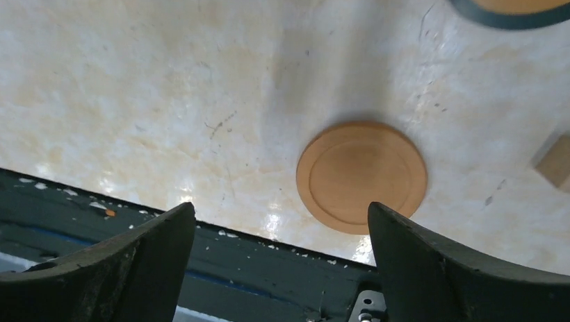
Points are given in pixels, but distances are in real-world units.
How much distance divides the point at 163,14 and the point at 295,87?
9.7cm

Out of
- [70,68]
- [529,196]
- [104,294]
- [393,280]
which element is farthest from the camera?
[70,68]

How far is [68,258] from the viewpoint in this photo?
0.259 feet

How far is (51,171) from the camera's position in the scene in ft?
0.914

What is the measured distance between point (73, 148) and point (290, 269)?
0.217 metres

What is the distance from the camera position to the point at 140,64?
0.213m

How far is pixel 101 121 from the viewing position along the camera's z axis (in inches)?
9.51

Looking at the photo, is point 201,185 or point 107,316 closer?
point 107,316

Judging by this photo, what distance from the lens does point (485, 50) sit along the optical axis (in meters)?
0.165

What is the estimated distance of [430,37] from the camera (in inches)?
6.62

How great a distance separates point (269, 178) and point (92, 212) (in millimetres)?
187

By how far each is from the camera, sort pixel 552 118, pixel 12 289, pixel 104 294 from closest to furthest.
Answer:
pixel 12 289
pixel 104 294
pixel 552 118

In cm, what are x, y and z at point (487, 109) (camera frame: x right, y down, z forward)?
(12.2, -3.1, 17.8)

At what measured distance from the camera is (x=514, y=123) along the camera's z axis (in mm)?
178

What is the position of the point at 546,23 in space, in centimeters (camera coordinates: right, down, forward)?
(13.5, -7.1, 15.3)

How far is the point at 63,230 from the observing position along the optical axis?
12.15 inches

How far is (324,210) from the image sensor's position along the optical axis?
0.748 feet

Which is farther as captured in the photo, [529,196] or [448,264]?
[529,196]

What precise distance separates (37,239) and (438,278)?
1.294 feet

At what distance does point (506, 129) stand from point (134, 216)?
0.302 m

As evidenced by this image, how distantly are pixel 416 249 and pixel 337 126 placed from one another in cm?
11.8

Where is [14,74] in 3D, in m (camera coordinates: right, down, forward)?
(-0.214, -0.068, 0.239)

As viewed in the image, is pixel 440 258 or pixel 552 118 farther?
pixel 552 118
